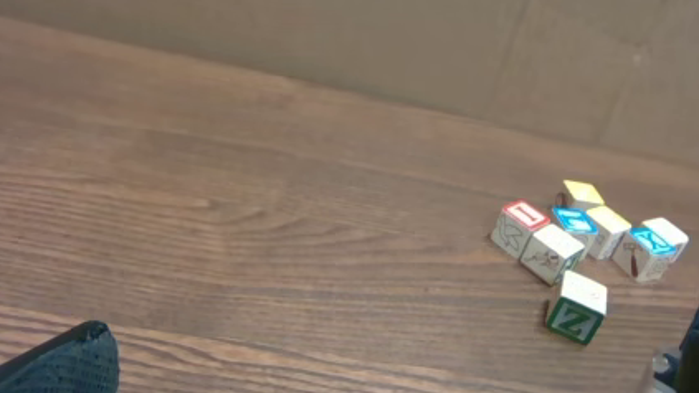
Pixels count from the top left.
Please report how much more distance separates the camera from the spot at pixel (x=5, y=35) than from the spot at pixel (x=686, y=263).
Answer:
about 3.5 inches
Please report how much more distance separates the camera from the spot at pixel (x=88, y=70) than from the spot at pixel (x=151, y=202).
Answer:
about 5.6 inches
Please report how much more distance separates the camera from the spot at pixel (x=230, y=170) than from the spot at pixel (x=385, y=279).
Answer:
about 2.7 inches
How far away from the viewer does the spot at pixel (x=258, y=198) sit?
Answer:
about 16.1 inches
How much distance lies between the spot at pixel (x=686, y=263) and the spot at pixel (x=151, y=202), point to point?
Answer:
about 17.5 inches
